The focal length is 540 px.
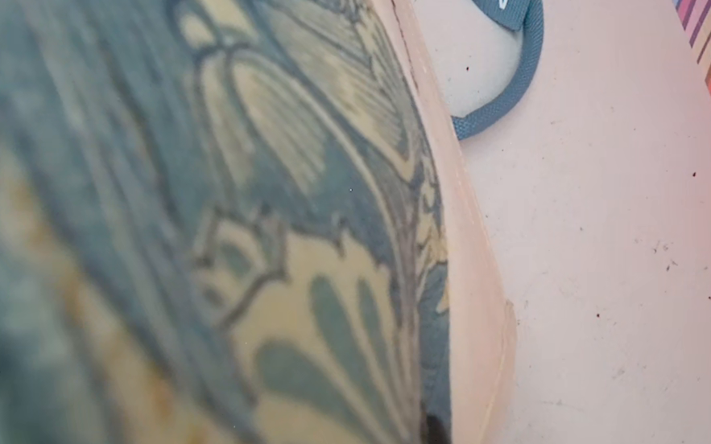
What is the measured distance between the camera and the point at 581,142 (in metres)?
0.362

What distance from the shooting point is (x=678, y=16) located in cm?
49.0

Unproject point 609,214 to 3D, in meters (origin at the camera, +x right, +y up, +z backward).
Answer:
(0.176, 0.006, -0.362)

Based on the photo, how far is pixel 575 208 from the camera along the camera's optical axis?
0.343m

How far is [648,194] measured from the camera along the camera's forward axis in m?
0.393

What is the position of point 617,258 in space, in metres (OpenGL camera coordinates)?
(0.178, -0.022, -0.357)

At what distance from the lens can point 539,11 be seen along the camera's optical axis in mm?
347

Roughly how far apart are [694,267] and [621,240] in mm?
93

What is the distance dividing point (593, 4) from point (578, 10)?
2.5 cm

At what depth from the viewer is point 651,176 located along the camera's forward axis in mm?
402

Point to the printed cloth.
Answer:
(155,160)

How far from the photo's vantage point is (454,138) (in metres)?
0.285

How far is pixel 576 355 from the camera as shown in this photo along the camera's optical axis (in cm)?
31.8

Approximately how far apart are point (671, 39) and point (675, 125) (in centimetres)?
9.2
